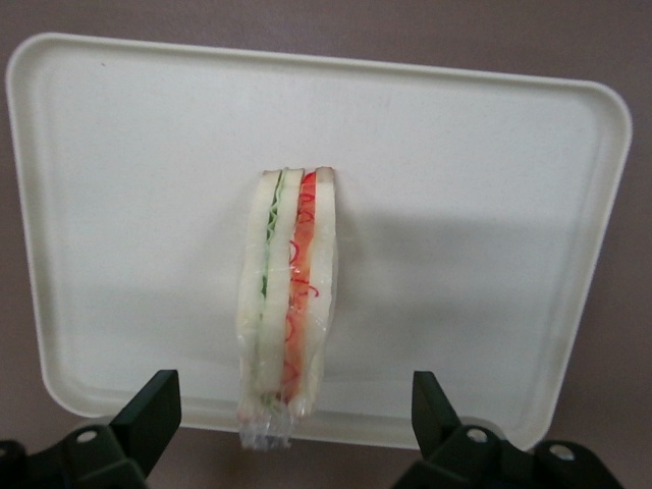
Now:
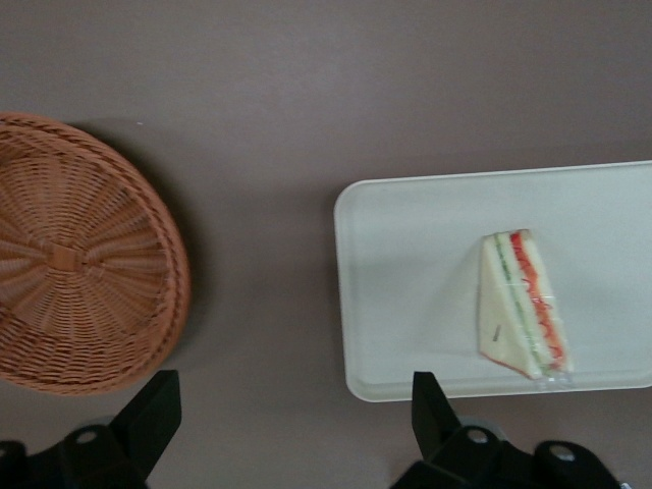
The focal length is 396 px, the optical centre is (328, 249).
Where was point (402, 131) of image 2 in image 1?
out of view
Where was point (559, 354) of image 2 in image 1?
[293, 376]
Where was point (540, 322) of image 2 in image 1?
[287, 314]
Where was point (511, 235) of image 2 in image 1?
[305, 175]
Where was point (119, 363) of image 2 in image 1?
out of view
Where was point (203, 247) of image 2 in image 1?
out of view
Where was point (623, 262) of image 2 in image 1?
[485, 251]
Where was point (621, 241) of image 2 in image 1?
[483, 216]
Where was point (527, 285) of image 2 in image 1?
[292, 251]
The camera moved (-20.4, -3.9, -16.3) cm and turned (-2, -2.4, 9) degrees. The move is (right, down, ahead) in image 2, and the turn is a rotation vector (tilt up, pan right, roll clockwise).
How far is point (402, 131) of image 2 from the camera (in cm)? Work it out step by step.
In image 1: out of view, so can't triangulate
Estimated depth ≈ 38.9 cm
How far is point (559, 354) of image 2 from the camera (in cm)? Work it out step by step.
In image 1: (293, 376)
Lens distortion: small
With the camera's turn undone = (293, 376) rotated by (2, 2.4, -9) degrees = (329, 363)
Parallax in x = 329 − 559 = -230 px
Pixels from centre = 329 − 328 = 1 px
Depth = (focal length × move right − pixels from centre × move ahead) / parallax = (396 × (-20.4) − 1 × (-16.3)) / (-230) = (-8078.4 − (-16.3)) / (-230) = -8062.1 / (-230) = 35.1 cm
